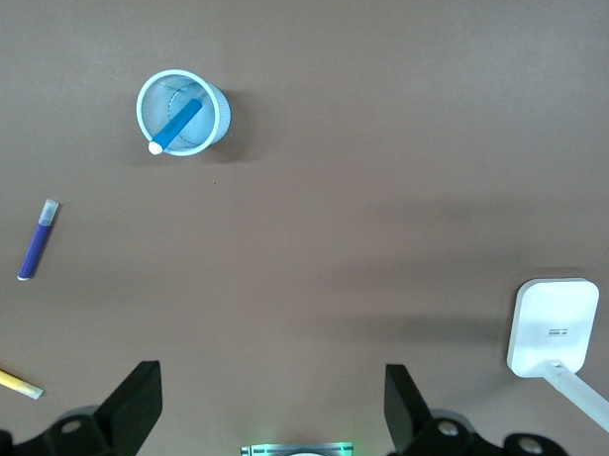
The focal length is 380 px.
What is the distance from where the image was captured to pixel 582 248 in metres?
0.575

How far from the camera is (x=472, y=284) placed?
0.586m

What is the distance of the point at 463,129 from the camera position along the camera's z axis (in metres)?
0.523

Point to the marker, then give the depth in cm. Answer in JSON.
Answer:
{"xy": [178, 124], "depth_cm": 43.5}

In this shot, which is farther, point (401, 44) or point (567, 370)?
point (567, 370)

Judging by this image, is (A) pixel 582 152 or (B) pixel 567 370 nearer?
(A) pixel 582 152

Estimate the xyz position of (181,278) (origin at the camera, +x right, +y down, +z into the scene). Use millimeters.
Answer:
(-184, 76, 571)

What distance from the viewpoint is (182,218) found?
1.794 ft

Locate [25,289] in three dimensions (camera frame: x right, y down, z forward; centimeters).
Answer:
(-42.2, 9.3, 57.0)

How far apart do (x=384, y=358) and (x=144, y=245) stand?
0.414 meters

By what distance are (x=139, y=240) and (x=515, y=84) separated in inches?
22.17

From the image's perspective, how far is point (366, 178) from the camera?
1.765 feet

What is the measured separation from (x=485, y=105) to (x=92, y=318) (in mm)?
652

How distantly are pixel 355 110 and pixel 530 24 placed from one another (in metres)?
0.245

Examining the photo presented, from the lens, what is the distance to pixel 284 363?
615 mm

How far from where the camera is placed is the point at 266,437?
0.655m

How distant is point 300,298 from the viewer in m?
0.585

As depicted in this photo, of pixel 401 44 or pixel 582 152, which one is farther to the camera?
pixel 582 152
